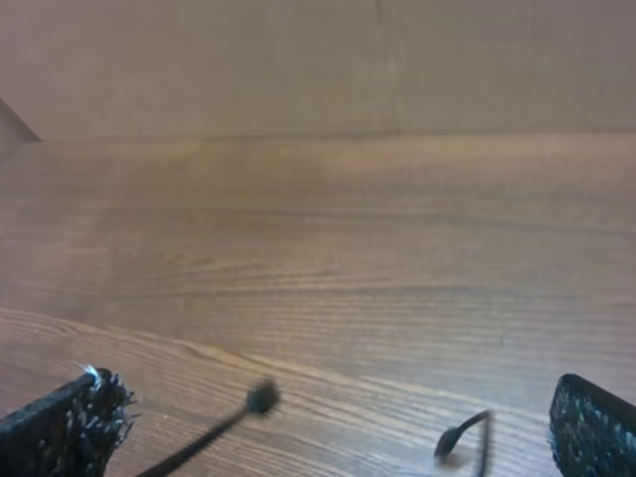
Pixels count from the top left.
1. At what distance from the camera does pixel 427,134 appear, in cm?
63.1 centimetres
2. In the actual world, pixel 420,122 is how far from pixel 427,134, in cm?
2.2 centimetres
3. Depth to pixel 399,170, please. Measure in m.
0.599 metres
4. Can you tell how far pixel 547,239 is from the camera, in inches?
18.2 inches
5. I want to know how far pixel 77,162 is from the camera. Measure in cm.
88.5 centimetres
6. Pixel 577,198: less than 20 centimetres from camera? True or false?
false
